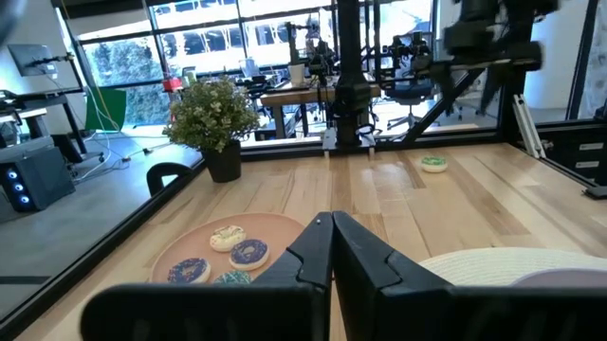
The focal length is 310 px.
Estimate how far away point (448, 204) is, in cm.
48.6
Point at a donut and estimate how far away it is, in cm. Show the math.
Location: (249, 255)
Opposite edges: (230, 254), (268, 254)
Size in the image = 268 - 230 = 38 px
Actual size ~ 5.0 cm
Depth = focal length * actual size / size in the image = 310 * 5.0 / 38 = 40.8 cm
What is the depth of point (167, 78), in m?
3.899
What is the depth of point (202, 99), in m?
0.597
